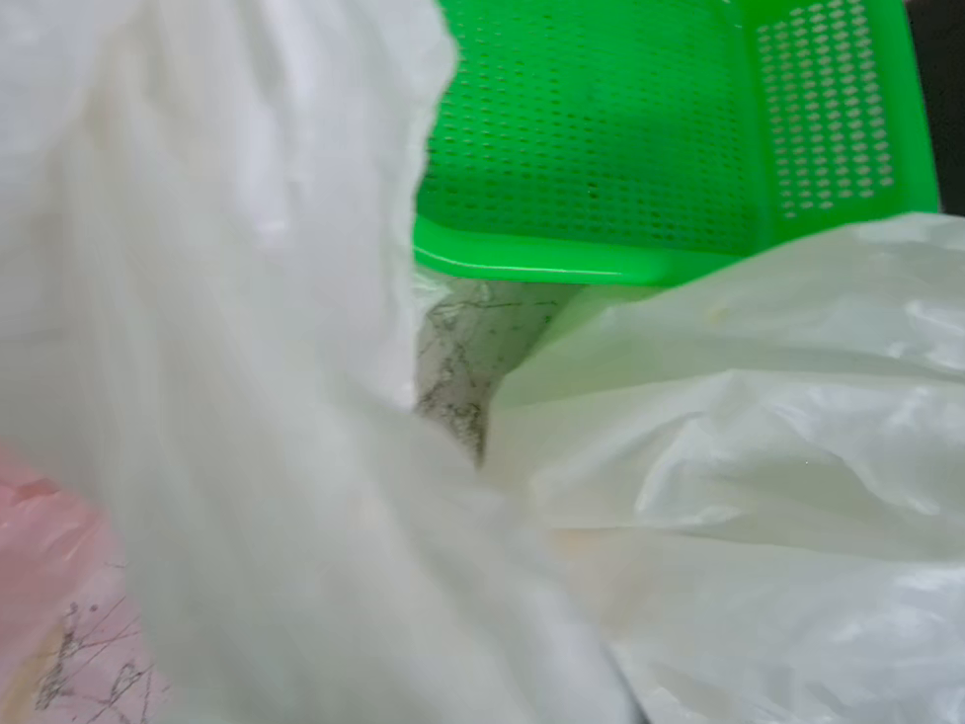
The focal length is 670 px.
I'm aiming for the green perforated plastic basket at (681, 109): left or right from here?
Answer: Right.
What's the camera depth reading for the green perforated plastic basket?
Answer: Roughly 451 mm.
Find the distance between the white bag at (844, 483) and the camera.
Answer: Roughly 195 mm.
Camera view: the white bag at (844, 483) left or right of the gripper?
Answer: Right.
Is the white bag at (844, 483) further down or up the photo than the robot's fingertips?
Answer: Up.
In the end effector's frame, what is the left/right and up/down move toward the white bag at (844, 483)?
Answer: 113 mm to the right / 49 mm down.
